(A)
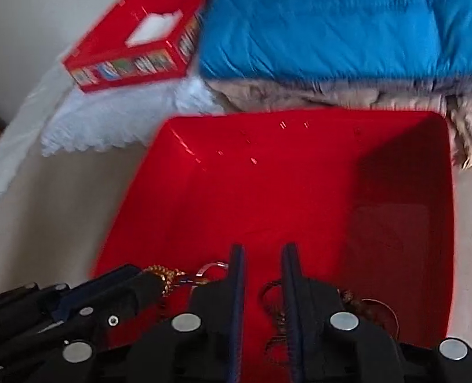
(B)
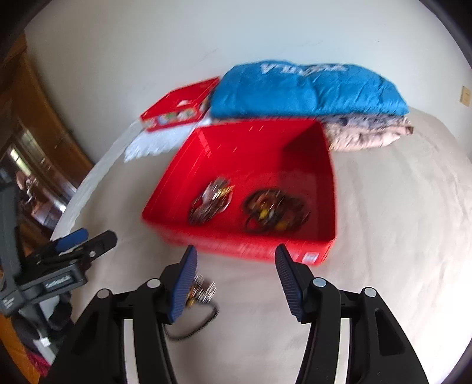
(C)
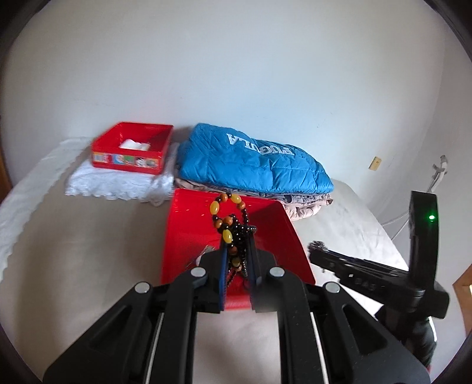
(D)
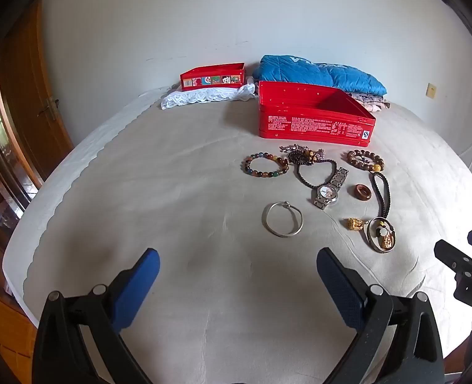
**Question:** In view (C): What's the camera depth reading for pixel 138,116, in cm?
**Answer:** 56.5 centimetres from the camera.

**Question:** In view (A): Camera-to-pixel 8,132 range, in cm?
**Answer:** 67.9 centimetres.

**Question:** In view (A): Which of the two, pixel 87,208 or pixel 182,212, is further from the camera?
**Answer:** Pixel 87,208 is the more distant one.

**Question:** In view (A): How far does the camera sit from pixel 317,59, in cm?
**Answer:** Its depth is about 29.3 centimetres.

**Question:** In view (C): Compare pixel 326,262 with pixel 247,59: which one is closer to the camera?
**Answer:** Pixel 326,262, it seems.

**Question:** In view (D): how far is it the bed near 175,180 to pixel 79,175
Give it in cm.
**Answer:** Roughly 27.5 centimetres.

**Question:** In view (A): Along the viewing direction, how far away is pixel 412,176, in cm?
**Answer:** About 26.7 centimetres from the camera.

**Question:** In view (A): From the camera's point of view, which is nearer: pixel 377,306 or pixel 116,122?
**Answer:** Should be pixel 377,306.

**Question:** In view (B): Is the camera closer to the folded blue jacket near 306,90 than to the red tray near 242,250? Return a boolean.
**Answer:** False

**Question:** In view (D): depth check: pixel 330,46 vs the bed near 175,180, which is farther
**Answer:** Pixel 330,46 is the more distant one.

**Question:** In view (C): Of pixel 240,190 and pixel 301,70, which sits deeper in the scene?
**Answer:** Pixel 301,70 is further away.

